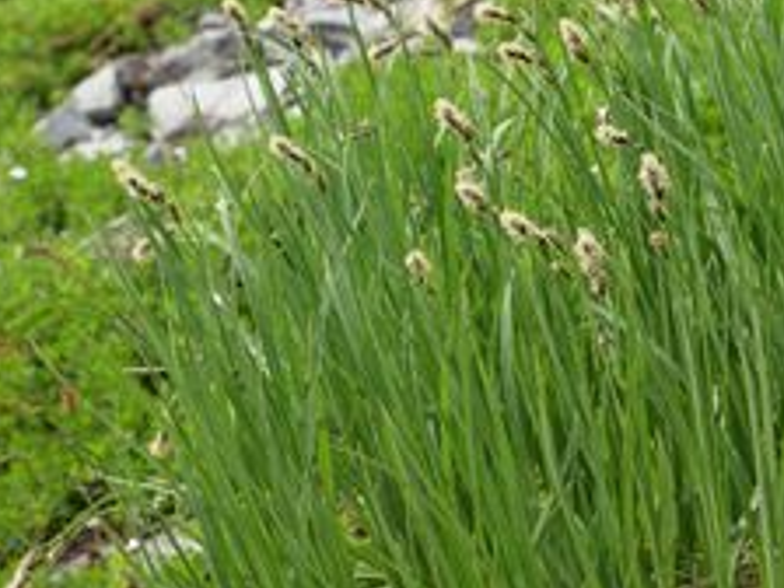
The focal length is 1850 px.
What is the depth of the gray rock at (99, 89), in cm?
791.0
